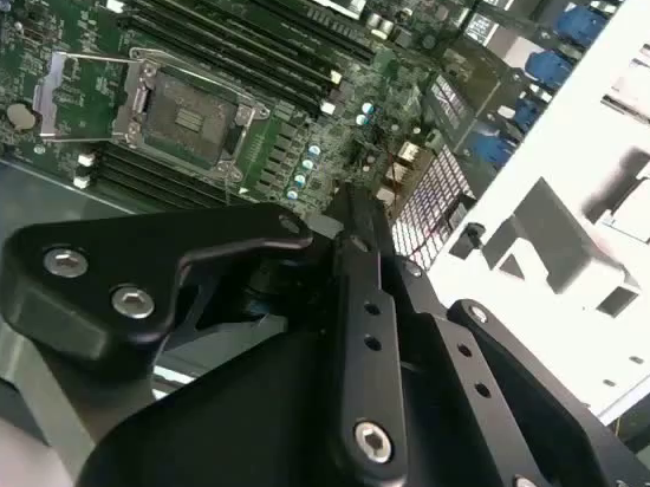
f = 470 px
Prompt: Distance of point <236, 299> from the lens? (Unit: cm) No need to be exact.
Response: 11 centimeters

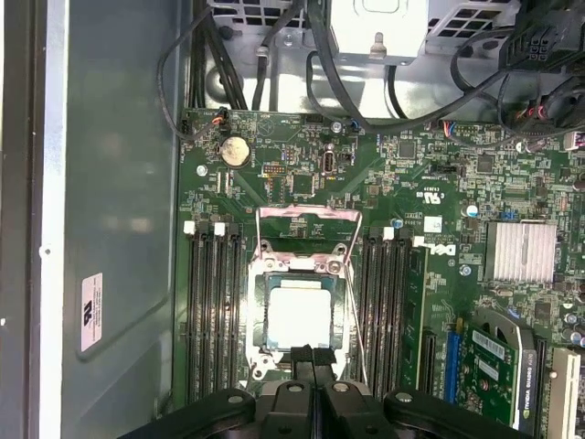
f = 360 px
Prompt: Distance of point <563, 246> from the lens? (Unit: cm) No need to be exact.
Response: 27 centimeters

